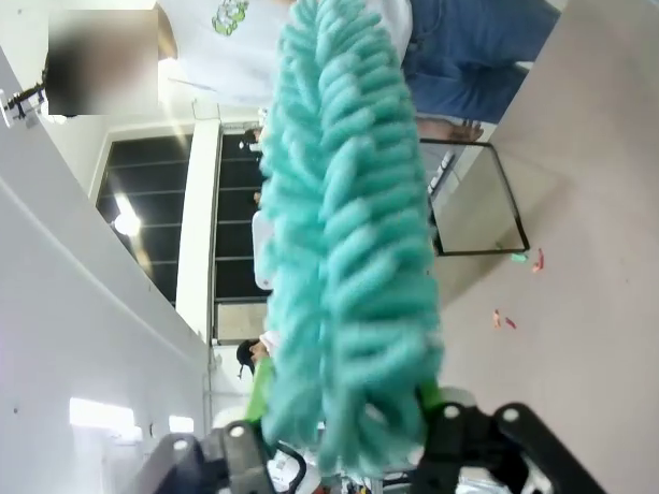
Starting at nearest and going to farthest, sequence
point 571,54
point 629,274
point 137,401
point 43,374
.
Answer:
point 629,274, point 571,54, point 43,374, point 137,401

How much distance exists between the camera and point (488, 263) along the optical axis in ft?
2.145

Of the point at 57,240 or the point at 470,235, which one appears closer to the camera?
the point at 470,235

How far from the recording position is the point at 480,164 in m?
0.667

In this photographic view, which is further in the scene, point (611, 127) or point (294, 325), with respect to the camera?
point (611, 127)

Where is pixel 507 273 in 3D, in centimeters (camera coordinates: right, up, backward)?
(29.6, -4.3, -59.3)

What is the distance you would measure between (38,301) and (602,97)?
262.9cm

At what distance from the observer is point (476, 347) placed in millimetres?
700

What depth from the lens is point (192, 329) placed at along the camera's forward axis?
5261 mm

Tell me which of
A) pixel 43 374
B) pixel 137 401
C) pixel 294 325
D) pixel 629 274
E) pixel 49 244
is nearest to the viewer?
pixel 294 325

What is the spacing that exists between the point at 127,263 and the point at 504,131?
3540mm

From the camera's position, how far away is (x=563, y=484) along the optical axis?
6.5 centimetres

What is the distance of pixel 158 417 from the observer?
3.419 meters

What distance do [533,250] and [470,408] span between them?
1.633ft

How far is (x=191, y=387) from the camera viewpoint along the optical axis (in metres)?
4.732

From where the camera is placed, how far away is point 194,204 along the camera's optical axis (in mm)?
6484

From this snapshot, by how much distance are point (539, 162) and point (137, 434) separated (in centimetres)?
356.3

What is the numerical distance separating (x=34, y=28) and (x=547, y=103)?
12.982 feet

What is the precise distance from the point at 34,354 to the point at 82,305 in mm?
723

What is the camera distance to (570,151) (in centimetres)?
42.3

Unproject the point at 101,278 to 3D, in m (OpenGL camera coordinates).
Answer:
(-1.871, -0.254, -2.783)

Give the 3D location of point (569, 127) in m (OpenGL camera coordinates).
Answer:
(0.313, 0.158, -0.420)

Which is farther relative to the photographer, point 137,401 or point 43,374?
point 137,401
